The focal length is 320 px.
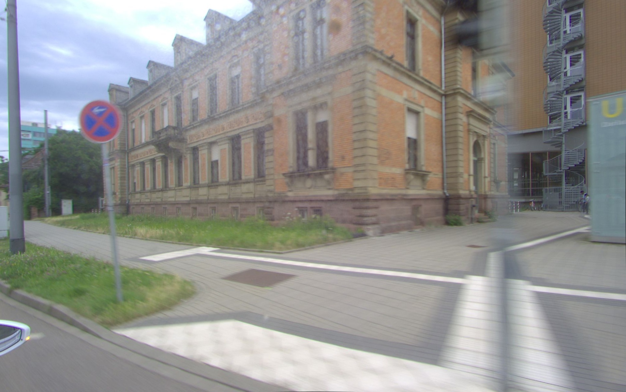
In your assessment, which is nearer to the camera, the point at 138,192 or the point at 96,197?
the point at 138,192

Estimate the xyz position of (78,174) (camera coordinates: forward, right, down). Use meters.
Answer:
(41.04, -30.13, -3.35)

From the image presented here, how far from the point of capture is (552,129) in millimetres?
30322

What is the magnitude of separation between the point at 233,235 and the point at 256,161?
8.37 meters

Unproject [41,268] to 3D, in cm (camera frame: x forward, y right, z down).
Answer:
(657, -558, 132)

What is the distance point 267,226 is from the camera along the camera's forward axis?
40.8ft

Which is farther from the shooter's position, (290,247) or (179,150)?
(179,150)

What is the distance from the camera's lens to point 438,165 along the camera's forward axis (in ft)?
52.8

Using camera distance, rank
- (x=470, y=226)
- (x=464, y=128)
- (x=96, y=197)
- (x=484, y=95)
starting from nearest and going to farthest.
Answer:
(x=484, y=95) → (x=470, y=226) → (x=464, y=128) → (x=96, y=197)

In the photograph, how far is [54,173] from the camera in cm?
4032

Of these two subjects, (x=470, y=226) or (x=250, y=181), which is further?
(x=250, y=181)

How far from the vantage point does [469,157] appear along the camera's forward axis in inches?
674

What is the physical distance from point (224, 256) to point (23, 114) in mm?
7436

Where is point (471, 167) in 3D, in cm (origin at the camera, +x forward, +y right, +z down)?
(1715, 846, -177)

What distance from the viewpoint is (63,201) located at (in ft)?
133

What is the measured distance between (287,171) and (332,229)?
4603 mm

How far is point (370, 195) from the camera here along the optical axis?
1143 cm

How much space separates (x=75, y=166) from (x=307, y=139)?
127 ft

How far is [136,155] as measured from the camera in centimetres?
3123

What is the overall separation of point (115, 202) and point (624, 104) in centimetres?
3829

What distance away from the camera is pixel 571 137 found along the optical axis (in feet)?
97.1

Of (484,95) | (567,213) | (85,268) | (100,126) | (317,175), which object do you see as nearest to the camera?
(484,95)

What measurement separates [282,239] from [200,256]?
7.63 feet
